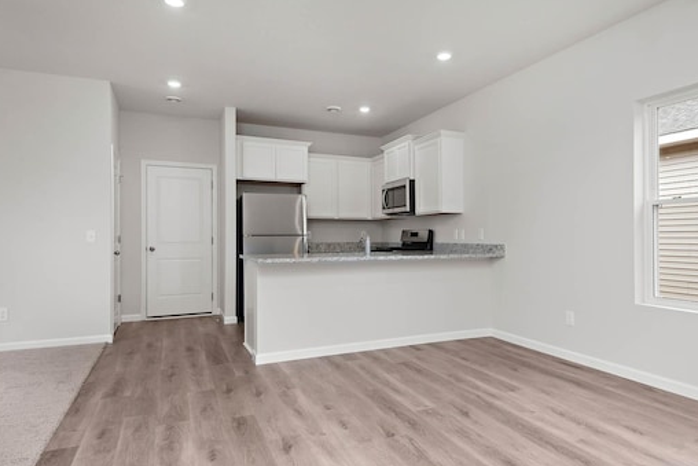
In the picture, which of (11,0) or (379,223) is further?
(379,223)

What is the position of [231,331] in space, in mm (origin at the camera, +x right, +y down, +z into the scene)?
(-1312, 1115, 5206)

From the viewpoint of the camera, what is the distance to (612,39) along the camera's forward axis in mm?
3318

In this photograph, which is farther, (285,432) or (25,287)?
(25,287)

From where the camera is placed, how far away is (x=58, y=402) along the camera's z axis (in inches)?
120

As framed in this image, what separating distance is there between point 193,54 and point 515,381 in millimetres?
3704

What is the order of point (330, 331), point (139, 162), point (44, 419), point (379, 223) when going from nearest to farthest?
point (44, 419) → point (330, 331) → point (139, 162) → point (379, 223)

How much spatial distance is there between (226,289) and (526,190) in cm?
365

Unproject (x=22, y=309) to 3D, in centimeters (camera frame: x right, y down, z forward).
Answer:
(-310, 73, 453)

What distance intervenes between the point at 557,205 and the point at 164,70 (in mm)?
3787

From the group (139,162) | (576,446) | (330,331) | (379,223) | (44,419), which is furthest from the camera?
(379,223)

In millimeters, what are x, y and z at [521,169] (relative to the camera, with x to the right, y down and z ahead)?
(1649, -603, 4246)

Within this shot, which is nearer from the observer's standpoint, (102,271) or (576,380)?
(576,380)

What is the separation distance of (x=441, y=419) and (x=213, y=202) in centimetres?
465

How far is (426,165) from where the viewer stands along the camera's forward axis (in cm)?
538

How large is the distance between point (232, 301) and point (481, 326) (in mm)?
2985

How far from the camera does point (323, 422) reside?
261cm

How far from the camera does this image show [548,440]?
2.27 m

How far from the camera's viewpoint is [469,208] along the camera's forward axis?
16.6 feet

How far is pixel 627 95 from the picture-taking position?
3.21 metres

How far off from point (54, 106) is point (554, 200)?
4800 millimetres

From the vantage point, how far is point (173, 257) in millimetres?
6132

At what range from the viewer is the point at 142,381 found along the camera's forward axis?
346 centimetres
